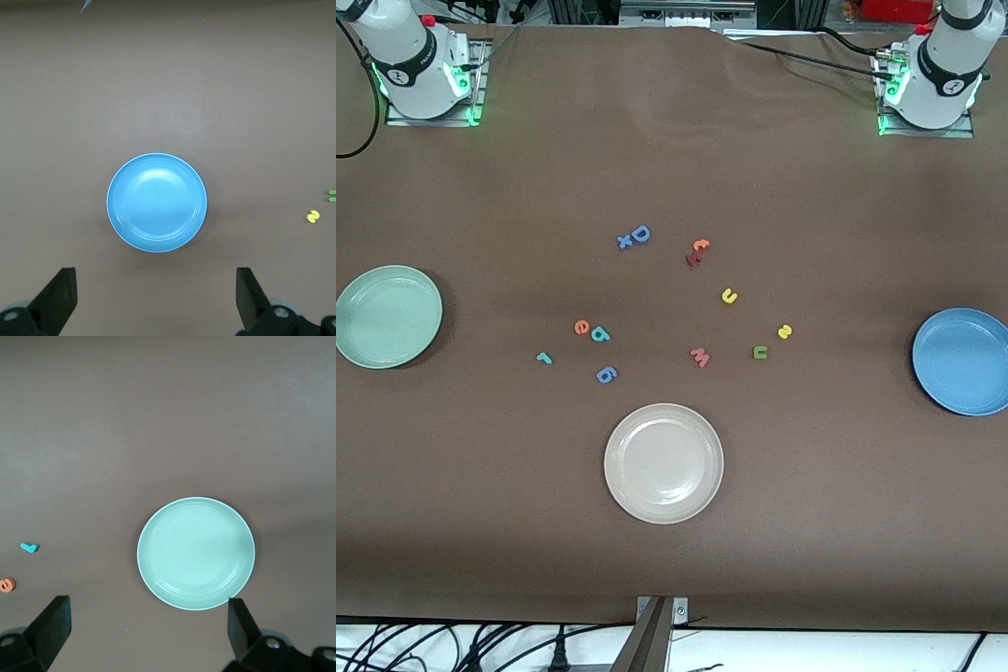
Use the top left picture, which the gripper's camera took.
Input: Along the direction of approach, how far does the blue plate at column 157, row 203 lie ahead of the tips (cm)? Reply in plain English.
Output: Projected onto the approach axis, the distance from the fingertips to the blue plate at column 157, row 203 comes to 38.6 centimetres.
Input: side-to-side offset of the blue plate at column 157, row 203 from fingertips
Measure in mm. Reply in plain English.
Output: Centering the tool tip on the blue plate at column 157, row 203 calls for a sideways translation of 25 millimetres left.
